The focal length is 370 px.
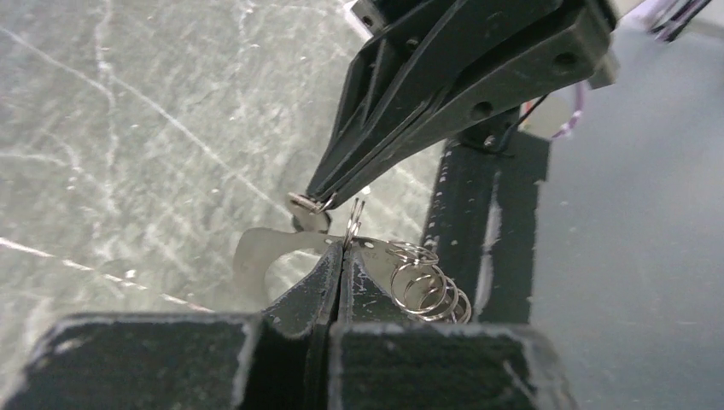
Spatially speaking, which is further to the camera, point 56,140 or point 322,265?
point 56,140

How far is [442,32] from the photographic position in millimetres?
129

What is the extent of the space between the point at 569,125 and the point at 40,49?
26.72 inches

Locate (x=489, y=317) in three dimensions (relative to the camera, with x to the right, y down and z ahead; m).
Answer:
(0.123, 0.105, 0.350)

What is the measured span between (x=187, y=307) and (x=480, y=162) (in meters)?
0.35

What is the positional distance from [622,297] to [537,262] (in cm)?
9.3

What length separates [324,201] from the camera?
0.548 ft

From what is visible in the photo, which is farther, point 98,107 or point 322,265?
point 98,107

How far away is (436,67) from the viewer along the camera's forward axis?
0.14 metres

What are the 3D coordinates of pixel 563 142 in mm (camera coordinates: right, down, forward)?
(257, -83, 464)

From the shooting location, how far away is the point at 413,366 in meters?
0.03

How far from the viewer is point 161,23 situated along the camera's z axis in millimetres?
497

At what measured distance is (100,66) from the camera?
45.3cm

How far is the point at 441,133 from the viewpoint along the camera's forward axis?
15.2cm

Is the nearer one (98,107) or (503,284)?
(503,284)

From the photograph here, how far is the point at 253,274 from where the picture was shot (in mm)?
345

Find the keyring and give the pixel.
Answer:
(354, 219)

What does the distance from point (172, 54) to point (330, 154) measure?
1.363 ft
